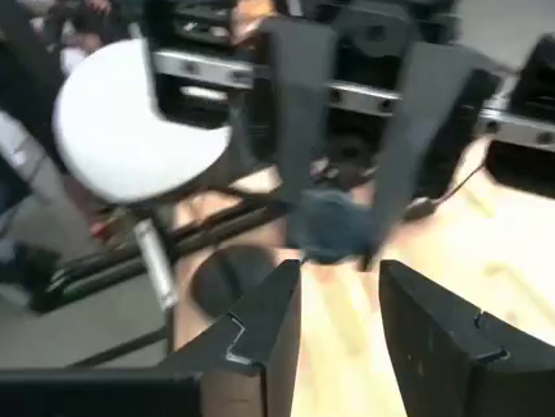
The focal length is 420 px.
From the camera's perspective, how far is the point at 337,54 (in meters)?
0.155

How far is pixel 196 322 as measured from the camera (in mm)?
668

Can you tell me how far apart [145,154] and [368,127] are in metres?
0.367

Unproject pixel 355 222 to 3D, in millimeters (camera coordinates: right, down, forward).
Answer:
(20, 3, 103)

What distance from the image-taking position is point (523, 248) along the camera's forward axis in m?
0.566

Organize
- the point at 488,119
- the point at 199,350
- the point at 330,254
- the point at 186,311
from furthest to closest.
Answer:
1. the point at 186,311
2. the point at 488,119
3. the point at 330,254
4. the point at 199,350

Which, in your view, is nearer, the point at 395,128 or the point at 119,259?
the point at 395,128

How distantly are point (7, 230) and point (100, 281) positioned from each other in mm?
2801

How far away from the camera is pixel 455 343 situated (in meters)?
0.066

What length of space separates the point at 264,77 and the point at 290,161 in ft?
0.123

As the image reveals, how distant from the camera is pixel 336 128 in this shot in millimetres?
169

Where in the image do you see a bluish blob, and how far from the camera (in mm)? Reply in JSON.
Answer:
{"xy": [330, 226], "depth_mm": 103}

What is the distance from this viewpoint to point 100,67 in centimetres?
47.3

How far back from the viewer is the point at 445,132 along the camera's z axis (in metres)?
0.141

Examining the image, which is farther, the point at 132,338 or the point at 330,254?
the point at 132,338

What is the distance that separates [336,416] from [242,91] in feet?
1.426

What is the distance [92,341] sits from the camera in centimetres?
192.7

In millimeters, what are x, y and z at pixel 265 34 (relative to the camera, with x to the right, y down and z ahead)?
(-4, -58, 138)
